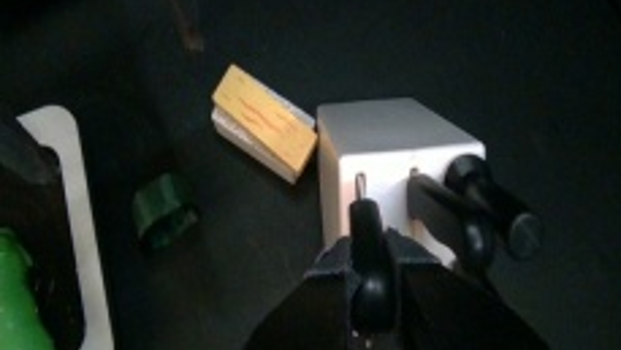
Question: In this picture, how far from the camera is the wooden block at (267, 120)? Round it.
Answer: Around 12 in

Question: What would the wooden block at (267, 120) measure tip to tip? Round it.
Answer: Around 3 in

